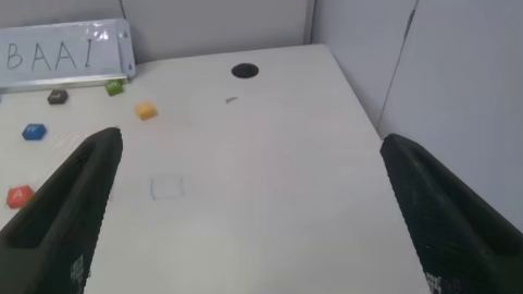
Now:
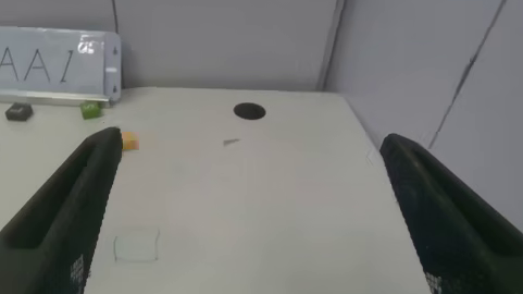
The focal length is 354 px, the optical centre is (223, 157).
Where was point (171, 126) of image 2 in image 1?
[181, 93]
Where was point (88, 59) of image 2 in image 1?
[105, 44]
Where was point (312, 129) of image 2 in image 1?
[299, 80]
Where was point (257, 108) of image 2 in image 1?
[251, 67]
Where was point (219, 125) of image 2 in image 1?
[220, 86]
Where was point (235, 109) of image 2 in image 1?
[232, 70]
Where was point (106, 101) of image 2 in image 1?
[124, 78]
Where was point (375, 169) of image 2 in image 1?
[351, 108]
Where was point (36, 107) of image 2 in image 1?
[70, 90]
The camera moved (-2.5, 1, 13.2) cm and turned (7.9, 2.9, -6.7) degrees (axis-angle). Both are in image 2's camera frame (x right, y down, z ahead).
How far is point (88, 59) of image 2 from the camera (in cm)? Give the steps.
Match in image 1: (105, 44)
Lens distortion: small
Corrected for the turn = (105, 44) rotated by (-7.9, -2.9, 6.7) degrees = (100, 81)
Parallax in y = 81 - 59 = 22 px
Pixels from centre = 81 - 157 = -76 px
Depth = (focal length * move down - pixels from centre * move ahead) / parallax = (354 * 1 - (-76) * 13.2) / 22 = (354 - (-1003.2)) / 22 = 1357.2 / 22 = 61.7 cm
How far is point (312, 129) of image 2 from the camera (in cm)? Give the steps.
Match in image 1: (299, 80)
Lens distortion: small
Corrected for the turn = (299, 80) rotated by (-7.9, -2.9, 6.7) degrees = (285, 138)
Parallax in x = 285 - 312 = -27 px
Pixels from centre = 285 - 223 = 62 px
Depth = (focal length * move right - pixels from centre * move ahead) / parallax = (354 * (-2.5) - 62 * 13.2) / (-27) = (-885 - 818.4) / (-27) = -1703.4 / (-27) = 63.1 cm
